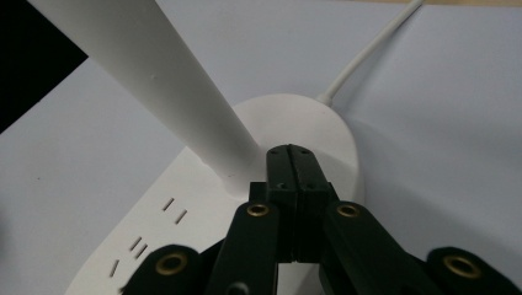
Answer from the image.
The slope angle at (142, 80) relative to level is 88°.
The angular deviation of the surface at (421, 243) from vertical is 90°.
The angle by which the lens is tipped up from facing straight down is 41°.
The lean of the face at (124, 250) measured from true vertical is 89°.
